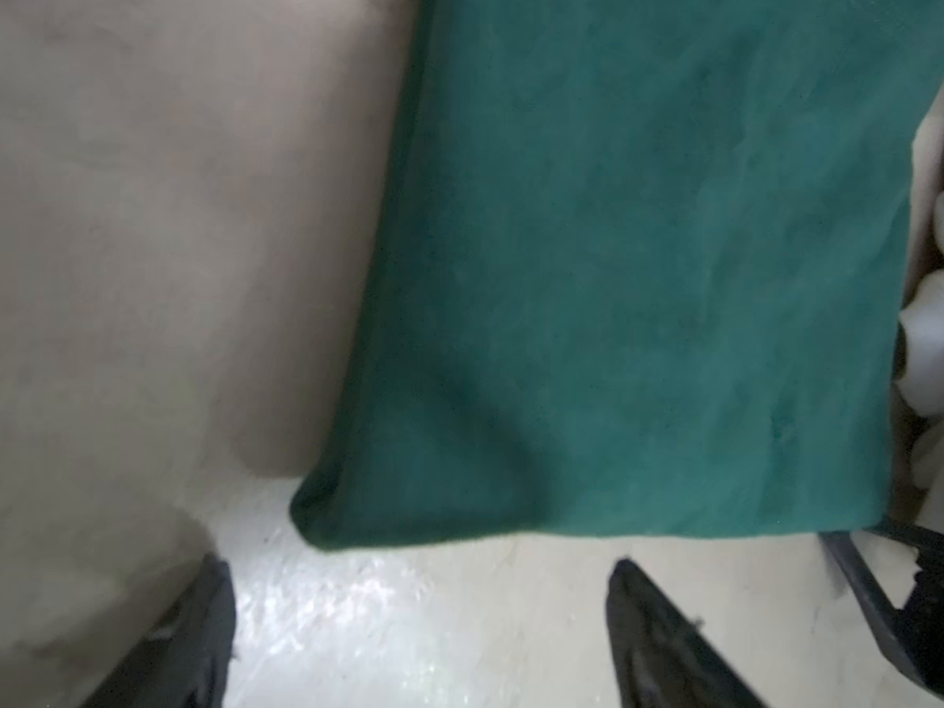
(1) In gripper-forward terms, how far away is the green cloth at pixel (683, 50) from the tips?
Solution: About 3.0 inches
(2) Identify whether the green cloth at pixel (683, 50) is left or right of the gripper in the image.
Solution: Right
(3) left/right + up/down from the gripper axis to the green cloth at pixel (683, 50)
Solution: 2.6 inches to the right, then 3.0 inches up
